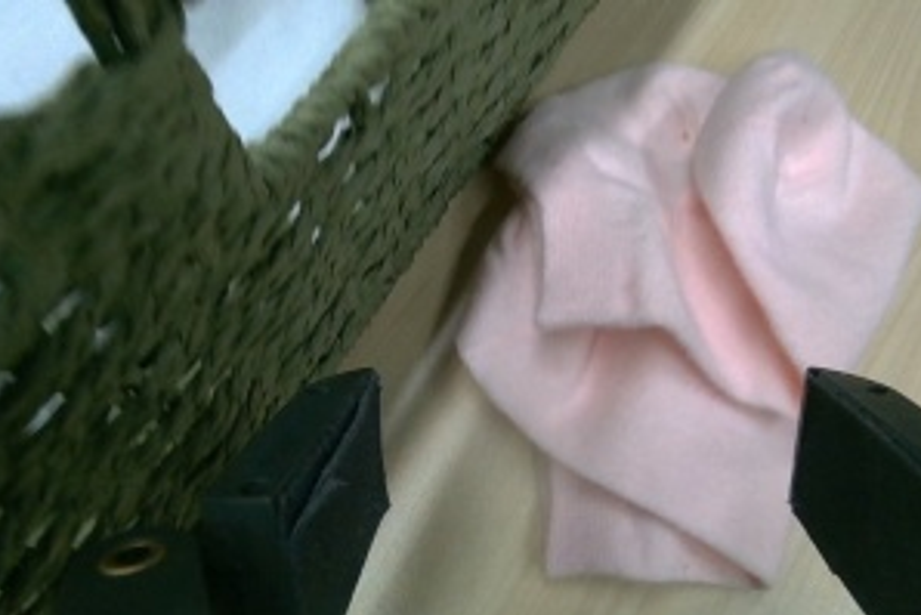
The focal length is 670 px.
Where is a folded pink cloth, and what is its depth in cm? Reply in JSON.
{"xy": [675, 326], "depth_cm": 14.1}
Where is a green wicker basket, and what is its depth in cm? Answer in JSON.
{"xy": [72, 295], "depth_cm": 6.9}
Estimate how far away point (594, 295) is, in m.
0.14
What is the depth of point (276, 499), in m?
0.07
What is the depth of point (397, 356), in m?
0.16
